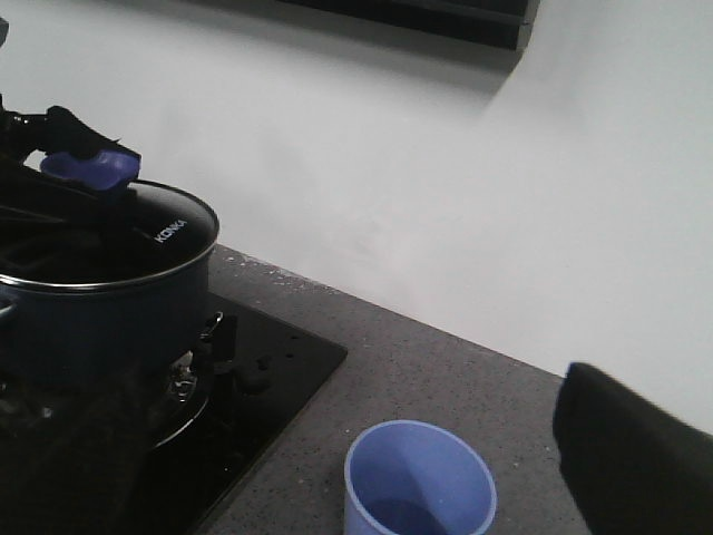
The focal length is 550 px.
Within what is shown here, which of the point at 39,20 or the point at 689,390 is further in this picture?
the point at 39,20

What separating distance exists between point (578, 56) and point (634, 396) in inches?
16.91

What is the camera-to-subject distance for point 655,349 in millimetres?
518

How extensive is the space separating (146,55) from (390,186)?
0.34 m

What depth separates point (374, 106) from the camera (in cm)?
54.5

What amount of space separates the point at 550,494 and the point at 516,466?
3.3cm

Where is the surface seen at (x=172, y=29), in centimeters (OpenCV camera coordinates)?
(-20.3, -25.2, 62.0)

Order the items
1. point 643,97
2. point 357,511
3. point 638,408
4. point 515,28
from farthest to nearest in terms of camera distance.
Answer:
point 643,97
point 515,28
point 357,511
point 638,408

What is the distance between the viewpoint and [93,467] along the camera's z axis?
0.08 meters

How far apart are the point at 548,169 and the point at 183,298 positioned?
33.2 cm

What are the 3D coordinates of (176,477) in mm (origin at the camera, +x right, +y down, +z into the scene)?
(-126, 159, 395)

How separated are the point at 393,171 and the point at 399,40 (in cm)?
12.4

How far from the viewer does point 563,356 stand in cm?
56.3

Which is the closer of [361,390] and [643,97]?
[643,97]

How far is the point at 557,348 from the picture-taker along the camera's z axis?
22.16 inches

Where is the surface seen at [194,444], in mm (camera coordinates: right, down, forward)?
(-121, 145, 422)

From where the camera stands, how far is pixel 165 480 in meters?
0.39

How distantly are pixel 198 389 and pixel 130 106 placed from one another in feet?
1.33

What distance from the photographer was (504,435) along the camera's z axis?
0.49 meters

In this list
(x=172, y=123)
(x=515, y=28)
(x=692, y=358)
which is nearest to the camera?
(x=515, y=28)

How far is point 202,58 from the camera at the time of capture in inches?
24.24

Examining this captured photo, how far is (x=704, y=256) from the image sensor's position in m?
0.47

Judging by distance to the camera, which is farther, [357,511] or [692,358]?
[692,358]
